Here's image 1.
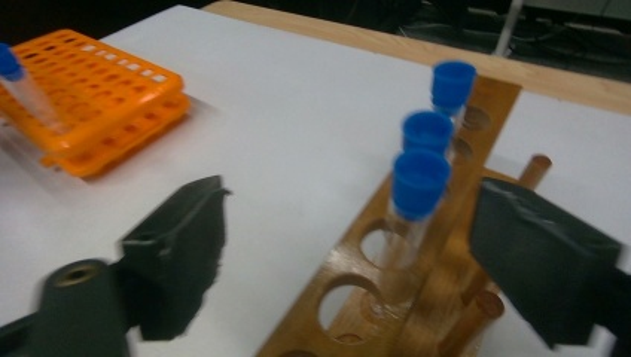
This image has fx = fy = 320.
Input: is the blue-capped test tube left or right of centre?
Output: Left
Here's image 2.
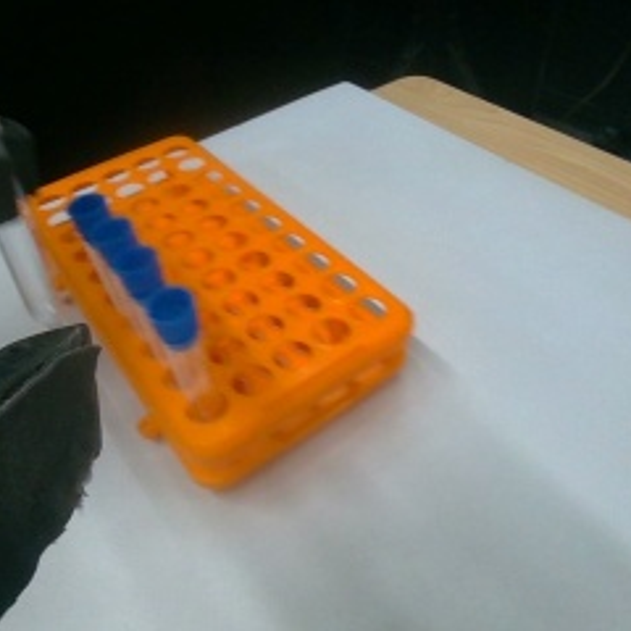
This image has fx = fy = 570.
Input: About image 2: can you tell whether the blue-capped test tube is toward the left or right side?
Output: Left
